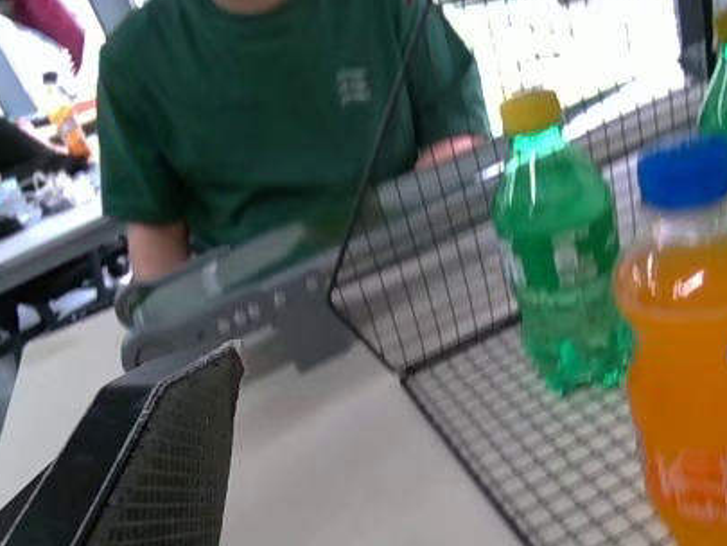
[request] The person seen at (279, 99) is how far from the camera?
[reply] 97.3 cm
[request] Measure how far the person seen at (279, 99) and pixel (420, 132) are from each other.
[reply] 23.2 cm
[request] I'm trying to tell which is farther from the camera, pixel (218, 4) or pixel (665, 422).
[reply] pixel (218, 4)
[request] Report the depth value at pixel (153, 451).
[reply] 7.1 cm
[request] What is the distance between the camera and pixel (268, 442)?
[reply] 43.5 cm
[request] Distance, pixel (665, 422) to pixel (218, 4)?
[reply] 85.1 cm
[request] Is pixel (516, 194) more in the foreground than pixel (435, 72)? Reply YES or NO.
[reply] YES
